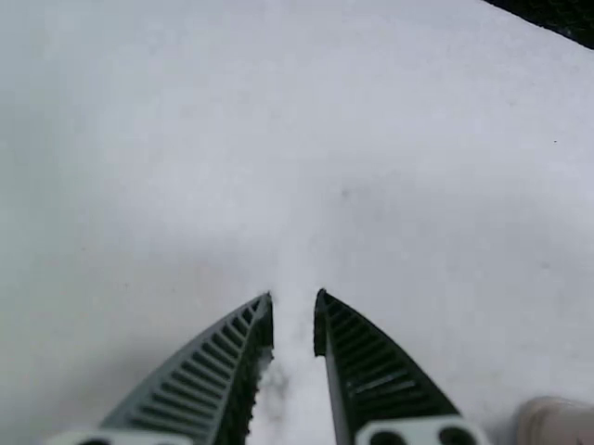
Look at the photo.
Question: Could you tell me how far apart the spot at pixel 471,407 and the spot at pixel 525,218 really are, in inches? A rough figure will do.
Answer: 4 inches

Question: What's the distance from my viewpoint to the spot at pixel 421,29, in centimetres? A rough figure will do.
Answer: 25 centimetres

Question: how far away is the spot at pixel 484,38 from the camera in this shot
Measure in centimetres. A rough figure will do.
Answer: 26 centimetres

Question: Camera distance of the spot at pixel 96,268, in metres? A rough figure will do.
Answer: 0.17 metres

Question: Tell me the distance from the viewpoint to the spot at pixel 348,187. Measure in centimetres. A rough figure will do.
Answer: 20 centimetres

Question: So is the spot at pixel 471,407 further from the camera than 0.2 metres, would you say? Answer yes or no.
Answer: no

